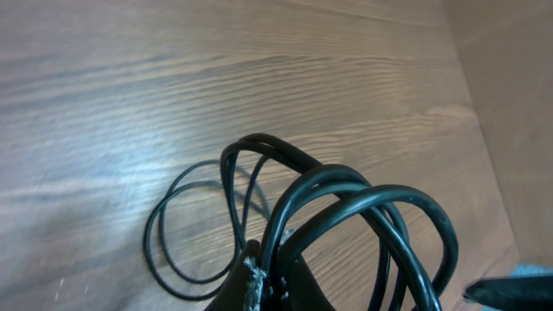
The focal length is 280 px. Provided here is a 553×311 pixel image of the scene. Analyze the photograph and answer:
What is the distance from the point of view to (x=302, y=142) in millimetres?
403

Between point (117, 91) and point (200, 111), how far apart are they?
0.086 metres

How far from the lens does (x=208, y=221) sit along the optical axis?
1.019ft

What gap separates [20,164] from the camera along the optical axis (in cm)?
23.4

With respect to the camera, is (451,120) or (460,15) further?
(460,15)

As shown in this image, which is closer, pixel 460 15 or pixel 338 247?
pixel 338 247

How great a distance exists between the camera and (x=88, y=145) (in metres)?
0.262

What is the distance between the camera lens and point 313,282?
6.6 cm

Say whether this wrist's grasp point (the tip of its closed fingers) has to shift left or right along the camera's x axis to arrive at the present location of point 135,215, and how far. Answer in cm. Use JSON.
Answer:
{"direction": "left", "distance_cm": 13.8}

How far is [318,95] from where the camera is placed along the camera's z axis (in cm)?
43.7

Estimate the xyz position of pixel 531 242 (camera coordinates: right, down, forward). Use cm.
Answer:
(63.5, 21.6, 69.4)

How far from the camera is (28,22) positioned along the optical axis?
0.256 meters

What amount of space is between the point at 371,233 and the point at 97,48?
435 millimetres

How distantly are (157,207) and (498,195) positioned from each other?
2.705 feet

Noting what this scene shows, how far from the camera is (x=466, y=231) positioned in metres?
0.602

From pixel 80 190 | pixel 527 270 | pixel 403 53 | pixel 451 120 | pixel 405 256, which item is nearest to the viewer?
pixel 405 256

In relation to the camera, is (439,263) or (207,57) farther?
(439,263)

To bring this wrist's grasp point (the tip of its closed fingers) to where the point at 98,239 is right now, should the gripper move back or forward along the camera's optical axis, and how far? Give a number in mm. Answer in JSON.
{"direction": "forward", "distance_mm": 158}

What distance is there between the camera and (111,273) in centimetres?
25.4

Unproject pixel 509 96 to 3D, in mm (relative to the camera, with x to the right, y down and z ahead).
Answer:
(564, -145, 676)

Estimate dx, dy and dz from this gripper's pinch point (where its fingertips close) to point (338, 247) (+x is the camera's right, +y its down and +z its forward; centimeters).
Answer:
(8.8, 9.8, 30.7)

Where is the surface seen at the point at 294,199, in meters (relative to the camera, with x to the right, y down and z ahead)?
(0.005, 0.013, 0.081)

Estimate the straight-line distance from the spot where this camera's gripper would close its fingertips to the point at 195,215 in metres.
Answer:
0.229

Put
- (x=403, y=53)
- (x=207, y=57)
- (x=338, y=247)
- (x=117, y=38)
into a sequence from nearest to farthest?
(x=117, y=38)
(x=207, y=57)
(x=338, y=247)
(x=403, y=53)

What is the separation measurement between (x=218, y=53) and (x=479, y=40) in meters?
0.704

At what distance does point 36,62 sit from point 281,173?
0.276 meters

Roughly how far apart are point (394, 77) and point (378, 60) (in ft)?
0.167
